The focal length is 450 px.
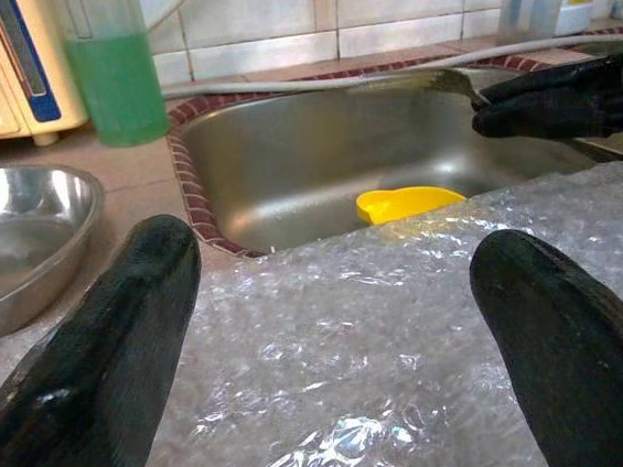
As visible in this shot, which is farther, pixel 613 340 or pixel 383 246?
pixel 383 246

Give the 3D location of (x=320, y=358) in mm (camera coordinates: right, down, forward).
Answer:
(3, 41, 145)

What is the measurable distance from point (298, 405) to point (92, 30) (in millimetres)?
310

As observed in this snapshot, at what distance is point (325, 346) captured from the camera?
149 mm

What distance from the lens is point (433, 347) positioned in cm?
14.6

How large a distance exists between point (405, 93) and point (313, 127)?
124mm

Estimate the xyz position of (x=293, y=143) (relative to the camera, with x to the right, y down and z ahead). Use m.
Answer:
(-0.021, -0.105, 0.517)

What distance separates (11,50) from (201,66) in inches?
9.59

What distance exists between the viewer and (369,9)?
0.573m

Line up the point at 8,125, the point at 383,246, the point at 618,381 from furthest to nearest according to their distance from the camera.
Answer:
the point at 8,125 → the point at 383,246 → the point at 618,381

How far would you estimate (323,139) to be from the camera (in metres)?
0.529

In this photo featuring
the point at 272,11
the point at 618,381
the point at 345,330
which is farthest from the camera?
the point at 272,11

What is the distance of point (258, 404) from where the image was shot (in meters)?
0.133

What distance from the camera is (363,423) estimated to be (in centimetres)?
12.6

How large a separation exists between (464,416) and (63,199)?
23.2cm

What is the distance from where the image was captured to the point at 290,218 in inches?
20.68

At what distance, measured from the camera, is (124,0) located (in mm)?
318

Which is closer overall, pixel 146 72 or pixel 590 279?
pixel 590 279

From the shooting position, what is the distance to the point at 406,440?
0.397 feet

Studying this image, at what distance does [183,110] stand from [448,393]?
39.5cm

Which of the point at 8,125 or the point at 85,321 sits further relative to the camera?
the point at 8,125

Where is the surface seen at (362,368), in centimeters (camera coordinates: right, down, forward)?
(1.6, 4.3, 14.1)

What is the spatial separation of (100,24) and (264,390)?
0.984 ft
